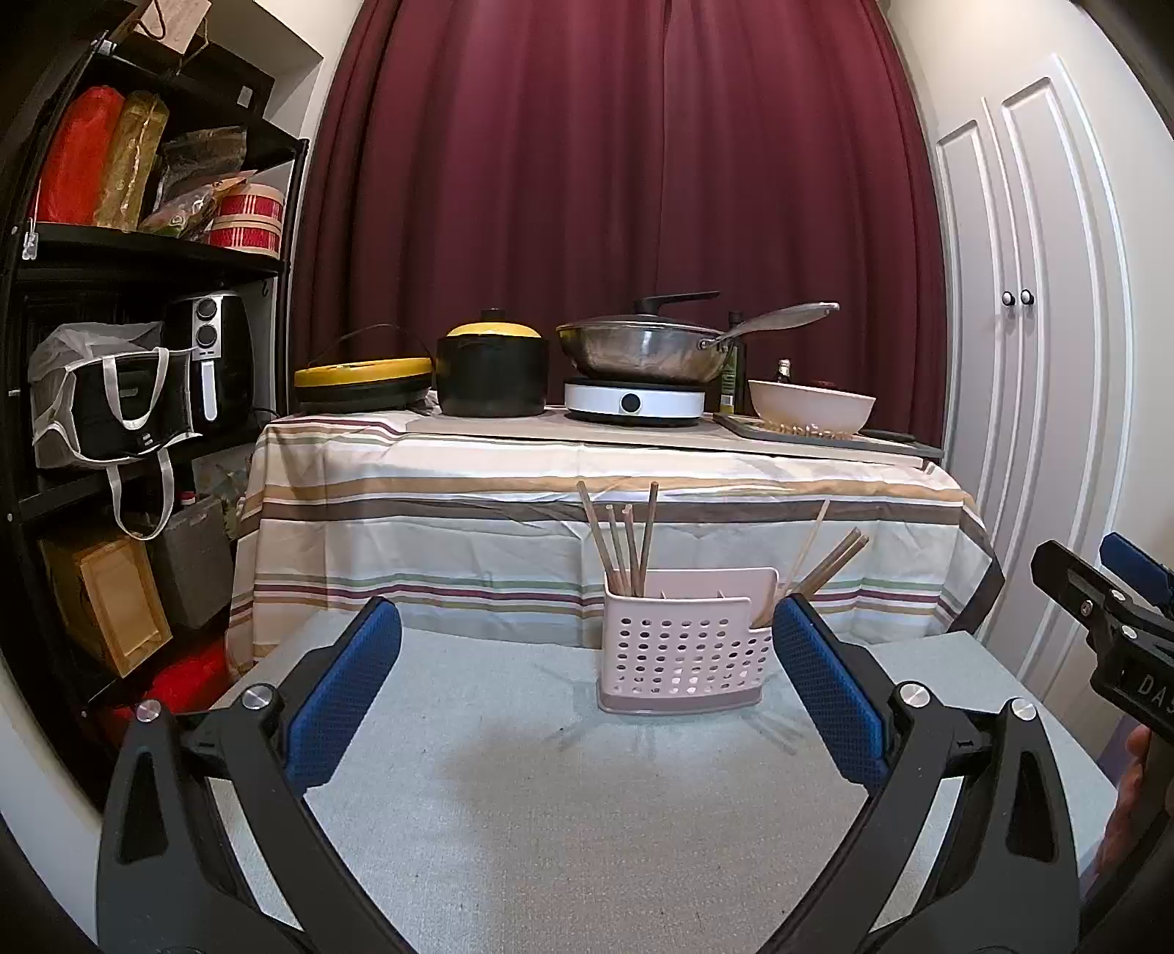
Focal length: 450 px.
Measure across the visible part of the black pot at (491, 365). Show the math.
Real span ≈ 20.5 cm
Opposite edges: (436, 363), (548, 363)
Span in the image = 548 - 436 = 112 px
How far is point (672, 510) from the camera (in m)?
0.60
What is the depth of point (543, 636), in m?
0.65
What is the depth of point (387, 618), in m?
0.10
